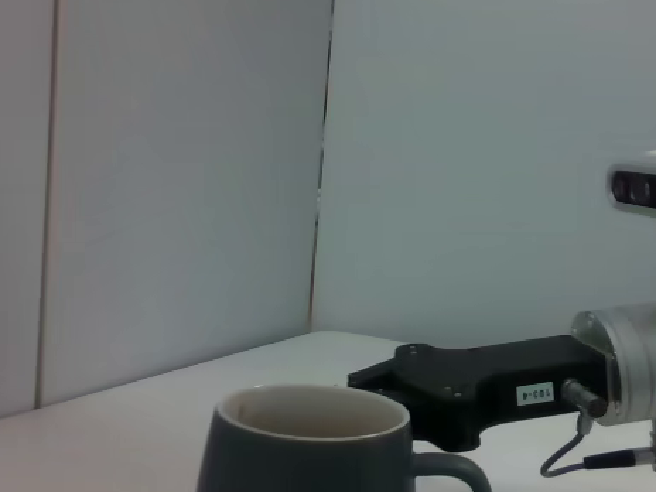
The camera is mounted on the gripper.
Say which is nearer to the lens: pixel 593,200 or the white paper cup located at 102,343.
I don't see any white paper cup in this image.

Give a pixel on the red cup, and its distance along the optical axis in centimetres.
This image doesn't seem to have a red cup in it.

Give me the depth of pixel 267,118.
roughly 82.8 centimeters

